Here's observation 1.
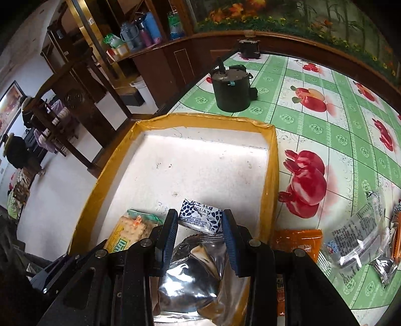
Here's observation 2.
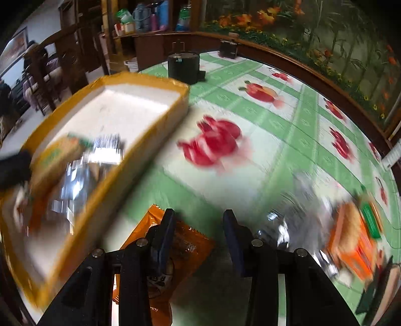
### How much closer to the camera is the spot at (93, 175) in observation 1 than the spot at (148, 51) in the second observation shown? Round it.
42 cm

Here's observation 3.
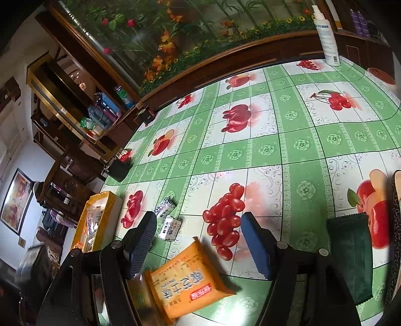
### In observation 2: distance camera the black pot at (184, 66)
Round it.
22 cm

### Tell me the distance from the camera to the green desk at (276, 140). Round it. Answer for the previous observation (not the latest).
19 cm

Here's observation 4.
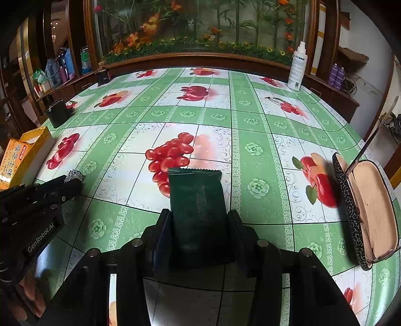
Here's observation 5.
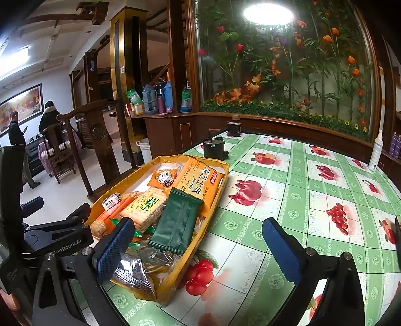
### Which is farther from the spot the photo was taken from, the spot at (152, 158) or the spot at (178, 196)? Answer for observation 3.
the spot at (152, 158)

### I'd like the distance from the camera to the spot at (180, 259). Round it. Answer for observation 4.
10 cm

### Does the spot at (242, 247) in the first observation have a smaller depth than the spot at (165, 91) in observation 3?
yes

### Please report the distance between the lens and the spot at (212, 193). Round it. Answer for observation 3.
21 cm

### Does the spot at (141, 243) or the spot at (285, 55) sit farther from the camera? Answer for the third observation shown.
the spot at (285, 55)

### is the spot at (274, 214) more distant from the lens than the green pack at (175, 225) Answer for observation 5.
yes

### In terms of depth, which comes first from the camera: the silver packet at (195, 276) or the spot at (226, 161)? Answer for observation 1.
the silver packet at (195, 276)

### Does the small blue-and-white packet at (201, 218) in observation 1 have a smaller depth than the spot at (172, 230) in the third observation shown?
yes

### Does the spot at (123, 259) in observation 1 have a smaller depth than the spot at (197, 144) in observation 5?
yes

